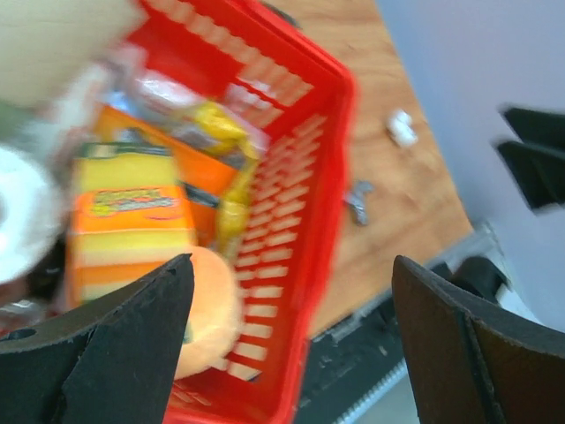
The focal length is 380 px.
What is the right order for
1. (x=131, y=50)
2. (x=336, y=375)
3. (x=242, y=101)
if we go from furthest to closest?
1. (x=336, y=375)
2. (x=242, y=101)
3. (x=131, y=50)

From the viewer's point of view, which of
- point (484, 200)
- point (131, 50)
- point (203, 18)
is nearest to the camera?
point (203, 18)

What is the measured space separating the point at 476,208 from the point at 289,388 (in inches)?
30.20

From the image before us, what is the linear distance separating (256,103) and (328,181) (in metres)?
0.140

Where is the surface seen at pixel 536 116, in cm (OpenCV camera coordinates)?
(28.7, -10.8, 41.9)

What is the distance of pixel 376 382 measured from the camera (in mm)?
571

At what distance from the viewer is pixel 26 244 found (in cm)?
23.9

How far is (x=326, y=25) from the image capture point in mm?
717

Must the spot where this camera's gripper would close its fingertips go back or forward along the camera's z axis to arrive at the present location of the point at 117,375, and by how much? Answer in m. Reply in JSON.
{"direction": "back", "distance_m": 0.064}

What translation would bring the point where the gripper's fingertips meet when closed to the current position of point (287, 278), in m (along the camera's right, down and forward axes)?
(0.000, 0.034, 0.155)

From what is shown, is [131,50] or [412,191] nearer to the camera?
[131,50]

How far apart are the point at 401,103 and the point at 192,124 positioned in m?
0.543

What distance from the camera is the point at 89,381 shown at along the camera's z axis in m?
0.074

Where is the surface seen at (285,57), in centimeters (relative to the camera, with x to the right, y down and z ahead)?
(0.3, -14.2, 35.2)

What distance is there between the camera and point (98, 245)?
9.58 inches

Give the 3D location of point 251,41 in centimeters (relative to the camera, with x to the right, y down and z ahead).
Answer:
(-2.8, -15.2, 34.4)

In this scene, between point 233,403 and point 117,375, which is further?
point 233,403

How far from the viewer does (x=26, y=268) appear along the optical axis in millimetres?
236

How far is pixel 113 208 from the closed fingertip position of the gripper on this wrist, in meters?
0.163

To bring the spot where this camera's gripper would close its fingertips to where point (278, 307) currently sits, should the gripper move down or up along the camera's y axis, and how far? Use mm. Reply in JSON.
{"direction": "down", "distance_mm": 56}

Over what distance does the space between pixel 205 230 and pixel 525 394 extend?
0.358m

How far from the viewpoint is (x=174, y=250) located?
25.8 cm

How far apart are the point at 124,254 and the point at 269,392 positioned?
0.438 ft

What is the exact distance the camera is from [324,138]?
0.357 metres

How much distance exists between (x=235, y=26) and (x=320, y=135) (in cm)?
12.1

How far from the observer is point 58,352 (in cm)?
6.4

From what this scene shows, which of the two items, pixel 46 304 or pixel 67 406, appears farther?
pixel 46 304
